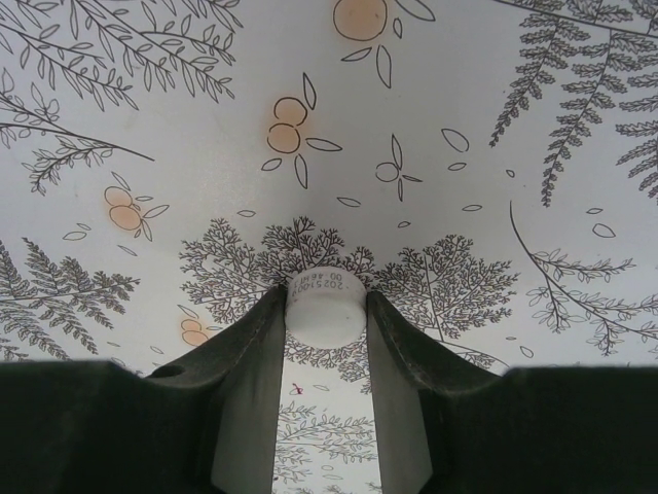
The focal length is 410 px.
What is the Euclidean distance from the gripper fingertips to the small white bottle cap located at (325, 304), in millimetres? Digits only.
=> 14
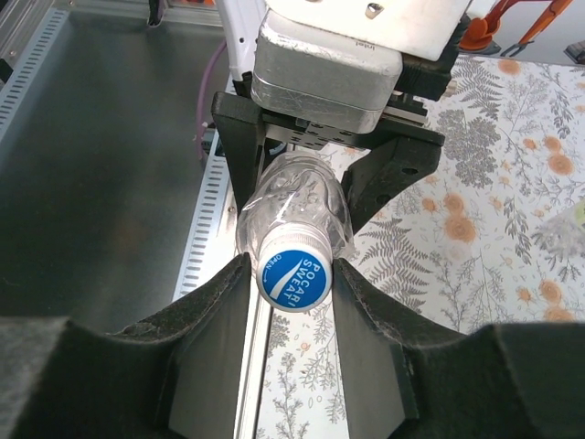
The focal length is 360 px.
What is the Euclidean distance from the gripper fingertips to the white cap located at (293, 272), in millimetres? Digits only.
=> 15
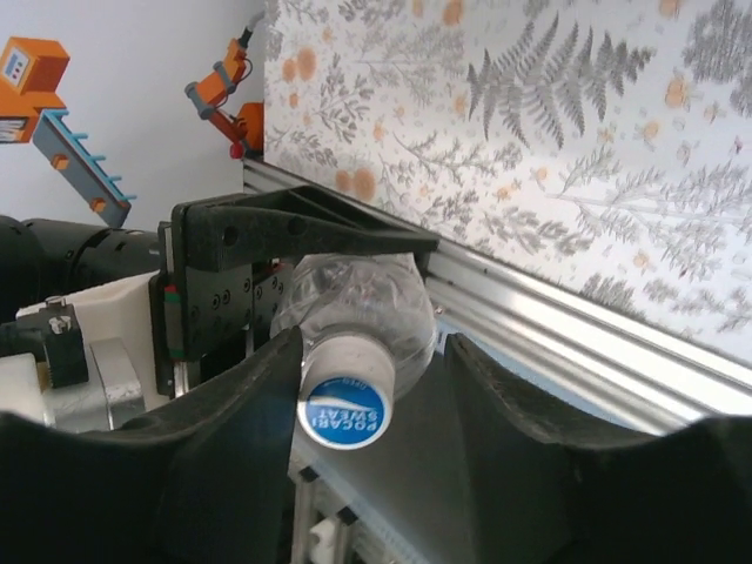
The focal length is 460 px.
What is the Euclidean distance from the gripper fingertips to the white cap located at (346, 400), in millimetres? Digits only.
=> 22
